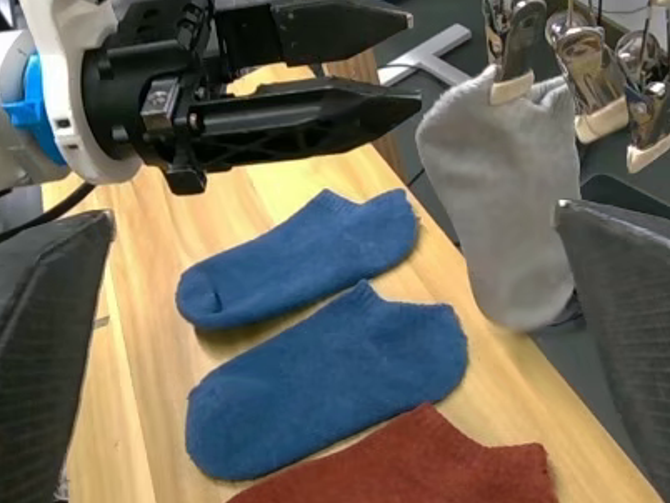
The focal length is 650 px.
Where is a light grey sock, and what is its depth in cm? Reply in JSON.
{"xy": [500, 164], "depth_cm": 29.2}
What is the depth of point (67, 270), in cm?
8.4
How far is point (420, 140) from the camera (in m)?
0.288
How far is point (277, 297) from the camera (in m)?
0.444
